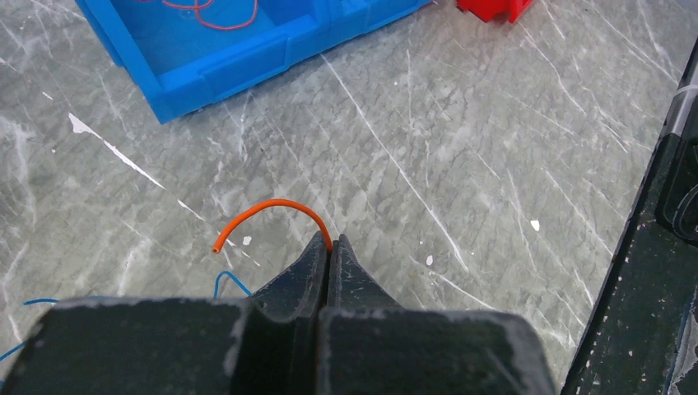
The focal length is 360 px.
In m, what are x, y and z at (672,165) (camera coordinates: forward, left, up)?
(0.358, -0.330, 0.035)

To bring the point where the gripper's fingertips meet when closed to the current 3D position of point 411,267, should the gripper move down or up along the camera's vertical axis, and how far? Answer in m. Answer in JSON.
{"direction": "down", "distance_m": 0.035}

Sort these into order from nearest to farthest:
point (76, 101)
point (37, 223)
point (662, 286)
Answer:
point (37, 223)
point (76, 101)
point (662, 286)

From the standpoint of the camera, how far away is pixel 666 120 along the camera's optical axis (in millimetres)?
385

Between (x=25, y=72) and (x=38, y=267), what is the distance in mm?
166

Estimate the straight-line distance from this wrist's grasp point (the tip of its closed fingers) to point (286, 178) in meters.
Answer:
0.151

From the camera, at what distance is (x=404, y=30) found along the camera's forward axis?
370 millimetres

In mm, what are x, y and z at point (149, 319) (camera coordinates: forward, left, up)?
(33, 19, -11)

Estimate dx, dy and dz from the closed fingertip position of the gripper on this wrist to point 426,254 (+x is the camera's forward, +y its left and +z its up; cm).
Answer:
(13.5, -6.9, -2.7)

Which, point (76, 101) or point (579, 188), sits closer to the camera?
point (76, 101)

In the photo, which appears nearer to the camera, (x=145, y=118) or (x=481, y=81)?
(x=145, y=118)

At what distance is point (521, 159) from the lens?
13.16 inches

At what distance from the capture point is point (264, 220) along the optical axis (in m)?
0.273

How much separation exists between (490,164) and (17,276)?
1.219 feet

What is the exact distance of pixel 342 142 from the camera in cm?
31.0

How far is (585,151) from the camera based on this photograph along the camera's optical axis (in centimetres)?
35.1

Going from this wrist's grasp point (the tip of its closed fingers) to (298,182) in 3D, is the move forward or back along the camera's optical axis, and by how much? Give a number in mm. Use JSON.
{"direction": "forward", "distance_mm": 140}

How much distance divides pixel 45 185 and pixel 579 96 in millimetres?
495

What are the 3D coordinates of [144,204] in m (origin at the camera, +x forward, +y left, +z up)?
(0.263, 0.152, -0.004)

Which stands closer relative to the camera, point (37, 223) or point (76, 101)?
point (37, 223)

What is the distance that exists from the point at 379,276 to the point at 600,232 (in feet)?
0.694

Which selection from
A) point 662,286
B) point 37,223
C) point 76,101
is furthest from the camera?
point 662,286

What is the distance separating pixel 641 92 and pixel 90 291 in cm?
55.9

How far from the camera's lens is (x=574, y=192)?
33.0 centimetres

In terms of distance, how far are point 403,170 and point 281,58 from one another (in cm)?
13.8

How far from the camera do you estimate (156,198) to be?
10.48 inches

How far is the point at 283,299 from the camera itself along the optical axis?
0.079m
